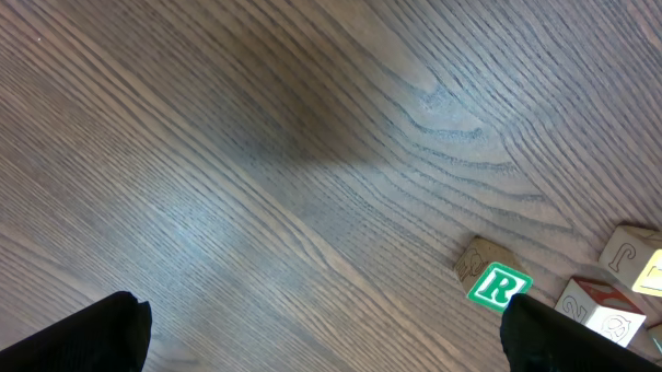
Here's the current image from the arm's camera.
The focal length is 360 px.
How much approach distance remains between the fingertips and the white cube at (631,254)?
Still 4.0in.

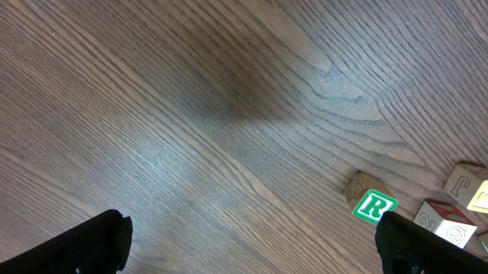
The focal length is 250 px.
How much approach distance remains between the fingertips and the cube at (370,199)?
Still 3.9in.

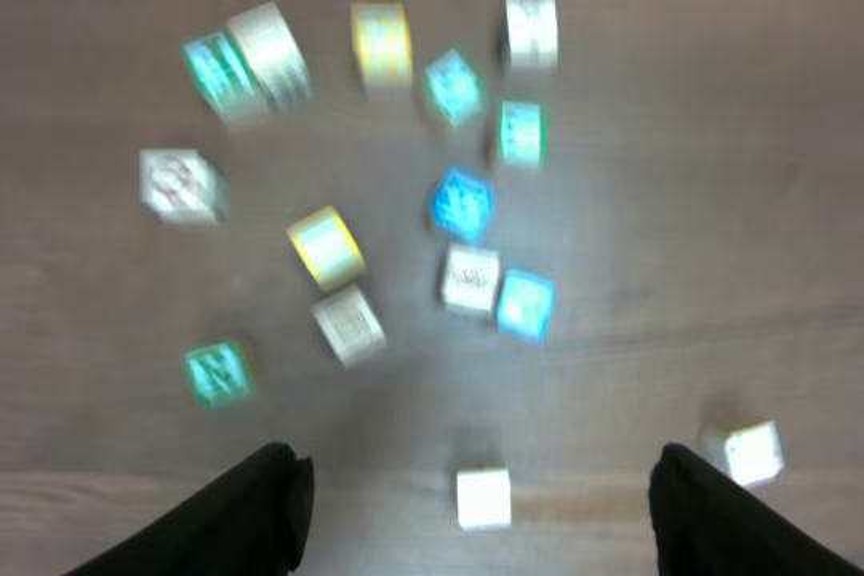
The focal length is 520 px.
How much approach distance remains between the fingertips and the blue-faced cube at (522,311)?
Still 7.8in.

